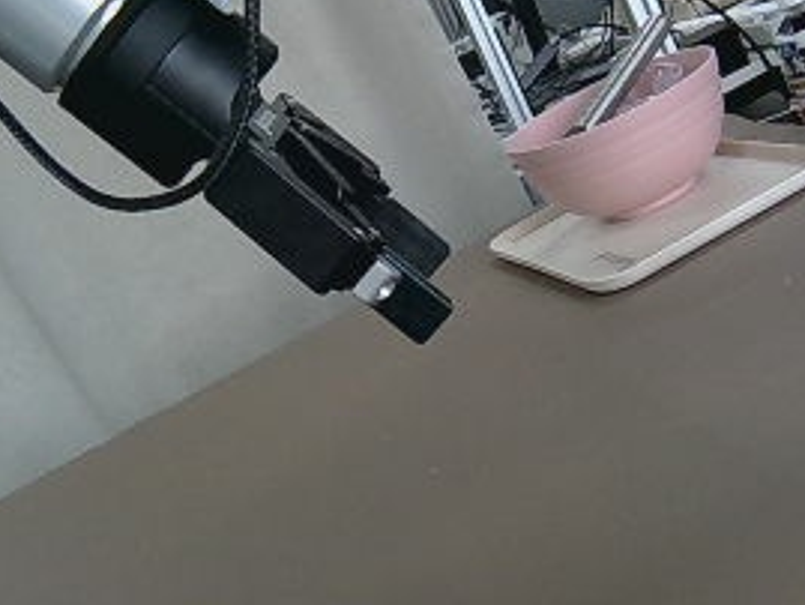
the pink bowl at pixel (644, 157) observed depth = 45.2 in.
